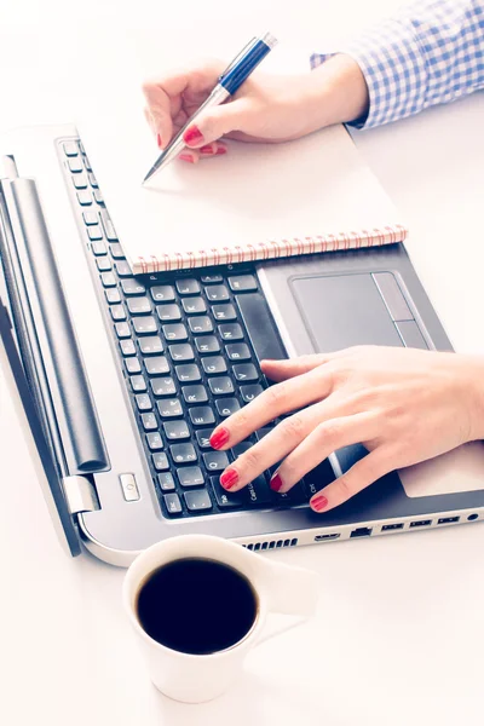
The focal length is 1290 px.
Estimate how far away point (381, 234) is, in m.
0.93
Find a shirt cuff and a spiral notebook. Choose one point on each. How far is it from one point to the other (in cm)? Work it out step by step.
Shirt cuff: at (387, 71), depth ≈ 105.4 cm
Spiral notebook: at (237, 199), depth ≈ 94.5 cm
Gap across the image ≈ 16.9 cm
Depth gap = 105.4 − 94.5 = 10.9 cm
Straight-line distance = √(gap across the image² + depth gap²) = √(16.9² + 10.9²) = 20.1 cm
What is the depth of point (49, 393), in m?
0.82
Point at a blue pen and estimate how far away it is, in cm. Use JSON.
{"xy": [220, 92], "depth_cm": 98.7}
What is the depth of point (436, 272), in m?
0.96
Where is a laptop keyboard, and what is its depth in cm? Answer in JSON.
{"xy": [180, 358], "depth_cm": 84.3}
